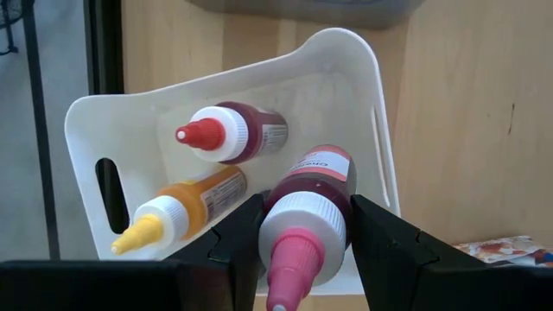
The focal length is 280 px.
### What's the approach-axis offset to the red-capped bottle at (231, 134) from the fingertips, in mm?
Close to 31 mm.

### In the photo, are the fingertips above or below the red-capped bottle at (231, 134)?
In the photo, the fingertips are below the red-capped bottle at (231, 134).

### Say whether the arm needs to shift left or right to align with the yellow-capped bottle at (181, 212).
The yellow-capped bottle at (181, 212)? left.

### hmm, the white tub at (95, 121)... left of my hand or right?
It's left for the white tub at (95, 121).

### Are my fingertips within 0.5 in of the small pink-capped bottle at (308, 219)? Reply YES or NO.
NO

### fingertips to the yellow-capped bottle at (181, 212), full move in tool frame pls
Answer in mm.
In the end effector's own frame, reaching the yellow-capped bottle at (181, 212) takes a move of 65 mm to the left, 26 mm down and 40 mm forward.

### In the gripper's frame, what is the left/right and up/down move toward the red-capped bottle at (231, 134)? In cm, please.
To line the gripper up with the red-capped bottle at (231, 134) in its own frame, it should move 3.3 cm to the left and 2.1 cm up.

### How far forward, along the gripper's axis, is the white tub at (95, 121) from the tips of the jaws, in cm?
8.7 cm in the pointing direction.

